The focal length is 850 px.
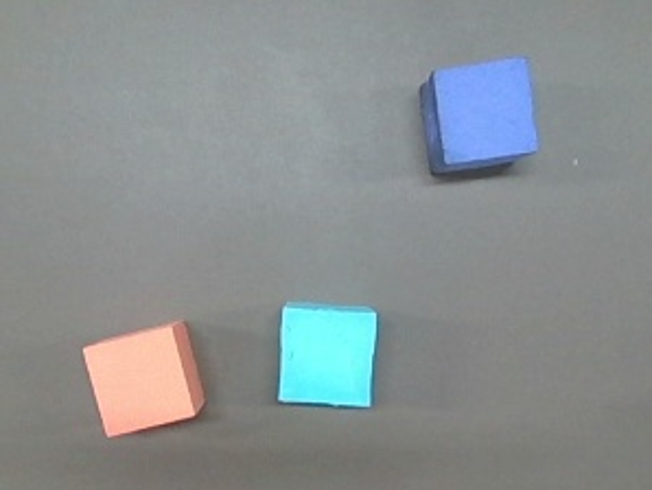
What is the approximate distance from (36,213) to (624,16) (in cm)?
42.5

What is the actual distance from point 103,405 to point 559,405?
1.031 feet

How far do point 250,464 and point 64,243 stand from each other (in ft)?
0.669

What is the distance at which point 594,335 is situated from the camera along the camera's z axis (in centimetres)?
60.0

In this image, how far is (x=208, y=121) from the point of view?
0.593m

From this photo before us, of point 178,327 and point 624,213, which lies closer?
point 178,327

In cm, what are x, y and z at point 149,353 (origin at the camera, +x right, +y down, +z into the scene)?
(-11.2, 6.9, 52.9)

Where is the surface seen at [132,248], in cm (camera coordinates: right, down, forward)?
(-13.6, 0.3, 59.1)

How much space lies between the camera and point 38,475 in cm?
58.8

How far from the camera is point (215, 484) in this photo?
59.1 centimetres

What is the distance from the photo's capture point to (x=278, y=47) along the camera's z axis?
23.40 inches

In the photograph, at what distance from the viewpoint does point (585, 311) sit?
1.966 ft

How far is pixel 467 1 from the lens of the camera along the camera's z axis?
598 millimetres

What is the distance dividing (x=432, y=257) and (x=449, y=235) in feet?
0.063

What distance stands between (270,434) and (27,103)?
0.937ft

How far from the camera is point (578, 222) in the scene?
600mm

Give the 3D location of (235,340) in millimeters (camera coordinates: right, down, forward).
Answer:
(-64, 68, 592)

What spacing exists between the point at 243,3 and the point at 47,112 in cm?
15.5

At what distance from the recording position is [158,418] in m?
0.528
